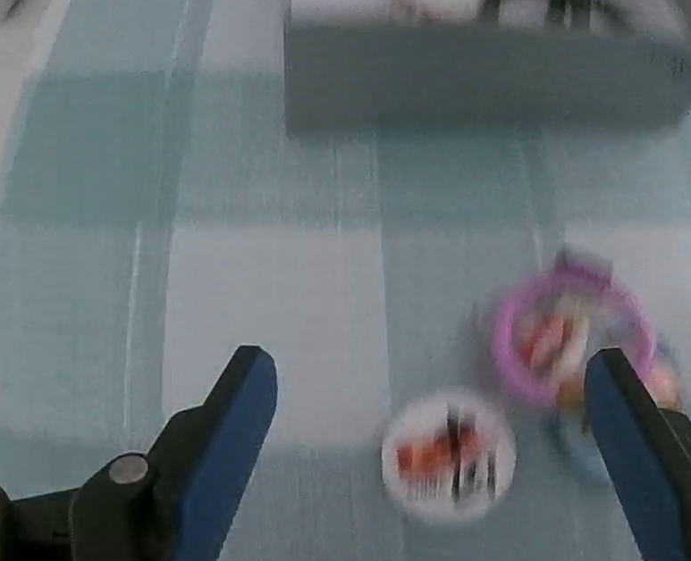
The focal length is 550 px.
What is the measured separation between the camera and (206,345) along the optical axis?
17.5 cm

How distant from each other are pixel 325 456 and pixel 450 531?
4.6 cm

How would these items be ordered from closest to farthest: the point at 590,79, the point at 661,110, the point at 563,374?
the point at 563,374 → the point at 590,79 → the point at 661,110

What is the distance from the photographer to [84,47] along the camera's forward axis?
0.210m

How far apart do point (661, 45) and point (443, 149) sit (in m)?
0.094

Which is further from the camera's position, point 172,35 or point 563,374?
point 172,35

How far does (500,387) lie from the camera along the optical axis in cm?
17.7

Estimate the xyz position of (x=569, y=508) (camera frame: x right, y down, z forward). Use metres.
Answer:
(0.072, 0.079, 0.162)

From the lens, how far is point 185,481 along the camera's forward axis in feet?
0.251

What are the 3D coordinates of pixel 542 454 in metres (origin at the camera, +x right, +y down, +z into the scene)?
(0.063, 0.059, 0.169)

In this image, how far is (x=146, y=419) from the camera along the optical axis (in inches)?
6.51

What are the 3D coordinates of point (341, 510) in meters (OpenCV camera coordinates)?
(-0.003, 0.071, 0.160)

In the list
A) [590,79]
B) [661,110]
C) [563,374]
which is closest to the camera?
[563,374]

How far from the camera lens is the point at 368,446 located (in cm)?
16.8

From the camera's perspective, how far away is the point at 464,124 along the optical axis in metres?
0.205

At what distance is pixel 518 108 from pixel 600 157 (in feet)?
0.150

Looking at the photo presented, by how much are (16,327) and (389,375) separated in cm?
13.2

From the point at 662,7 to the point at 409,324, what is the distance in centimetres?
19.3

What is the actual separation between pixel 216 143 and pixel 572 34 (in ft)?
0.439

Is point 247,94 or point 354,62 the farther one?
point 247,94

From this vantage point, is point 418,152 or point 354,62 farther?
point 418,152

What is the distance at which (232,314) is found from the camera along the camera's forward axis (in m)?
0.179

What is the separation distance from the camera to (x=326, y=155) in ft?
0.662
